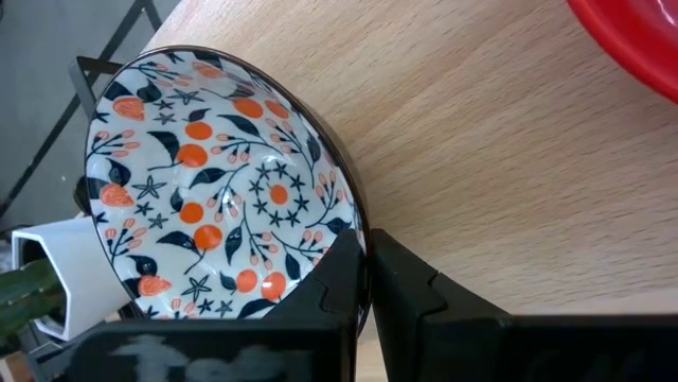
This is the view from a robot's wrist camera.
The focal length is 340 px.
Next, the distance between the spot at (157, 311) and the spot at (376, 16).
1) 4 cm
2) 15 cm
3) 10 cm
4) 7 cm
2) 15 cm

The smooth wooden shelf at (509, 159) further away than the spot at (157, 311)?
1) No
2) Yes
1) No

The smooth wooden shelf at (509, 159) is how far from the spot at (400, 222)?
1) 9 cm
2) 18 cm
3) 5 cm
3) 5 cm

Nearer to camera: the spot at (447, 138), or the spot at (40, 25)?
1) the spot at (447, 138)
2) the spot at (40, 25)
1) the spot at (447, 138)

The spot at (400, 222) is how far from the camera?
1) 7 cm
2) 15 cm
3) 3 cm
2) 15 cm

